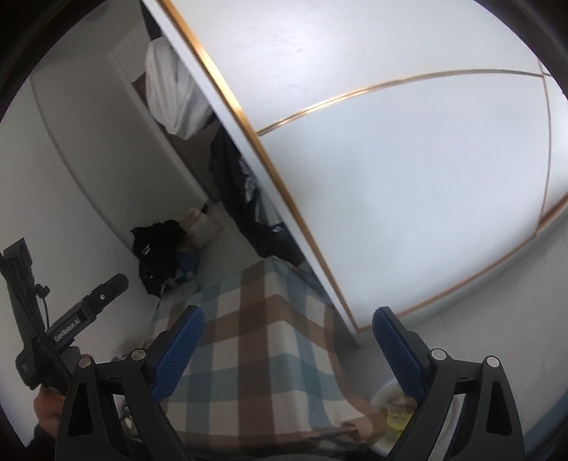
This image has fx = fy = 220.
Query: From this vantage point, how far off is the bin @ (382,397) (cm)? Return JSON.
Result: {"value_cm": 36.8}
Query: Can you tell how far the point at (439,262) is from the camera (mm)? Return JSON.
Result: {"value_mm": 426}
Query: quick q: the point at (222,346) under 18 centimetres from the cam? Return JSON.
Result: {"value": false}
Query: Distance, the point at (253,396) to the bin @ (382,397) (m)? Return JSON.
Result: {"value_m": 0.295}
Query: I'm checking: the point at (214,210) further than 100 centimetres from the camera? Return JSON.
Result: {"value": true}
